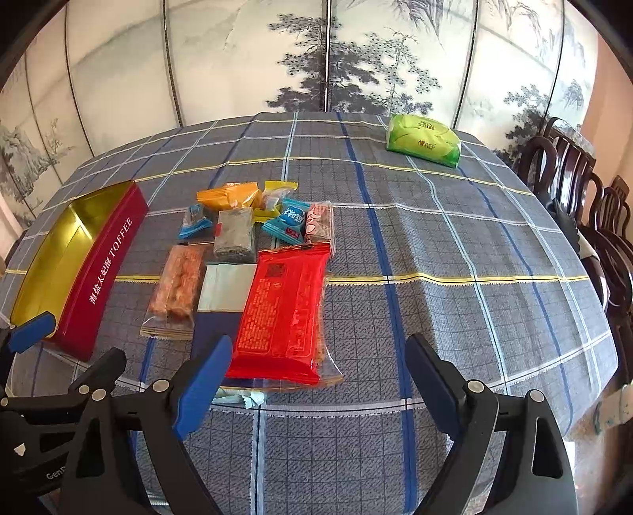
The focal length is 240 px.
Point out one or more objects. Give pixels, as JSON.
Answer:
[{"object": "red tin", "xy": [103, 273]}]

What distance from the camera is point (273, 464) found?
0.122 meters

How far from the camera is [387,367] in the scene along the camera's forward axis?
167 millimetres

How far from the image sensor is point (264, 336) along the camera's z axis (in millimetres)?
148

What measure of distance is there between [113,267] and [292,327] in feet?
0.749

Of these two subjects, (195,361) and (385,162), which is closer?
(195,361)

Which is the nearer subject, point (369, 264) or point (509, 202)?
point (369, 264)

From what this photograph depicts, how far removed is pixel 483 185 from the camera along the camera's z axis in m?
0.343

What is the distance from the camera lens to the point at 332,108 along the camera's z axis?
635 millimetres

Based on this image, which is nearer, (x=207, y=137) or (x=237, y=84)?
(x=207, y=137)

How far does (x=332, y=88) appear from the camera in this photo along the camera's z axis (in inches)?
22.83

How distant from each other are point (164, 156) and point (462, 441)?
57.4 centimetres

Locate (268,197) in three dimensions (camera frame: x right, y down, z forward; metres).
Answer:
(-0.053, -0.076, 0.251)

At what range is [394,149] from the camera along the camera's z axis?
0.378 m

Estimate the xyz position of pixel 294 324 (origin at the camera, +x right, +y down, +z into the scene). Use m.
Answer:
(-0.015, 0.035, 0.149)

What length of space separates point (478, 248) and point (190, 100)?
0.873 meters

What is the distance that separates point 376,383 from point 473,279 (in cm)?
15.3

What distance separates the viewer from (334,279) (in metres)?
0.215
